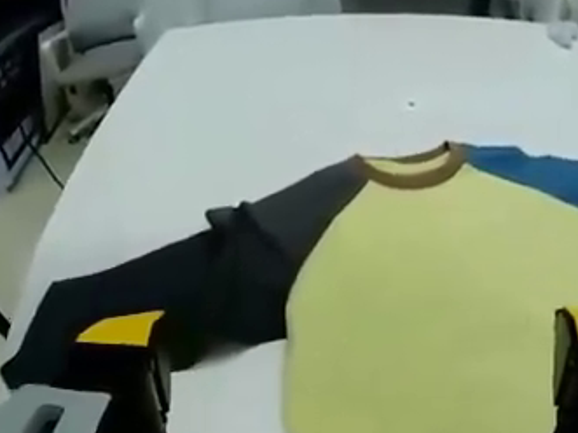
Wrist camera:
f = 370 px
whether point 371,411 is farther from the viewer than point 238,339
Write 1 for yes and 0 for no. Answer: 0
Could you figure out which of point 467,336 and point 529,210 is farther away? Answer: point 529,210
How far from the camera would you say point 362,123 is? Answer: ~18.6 inches
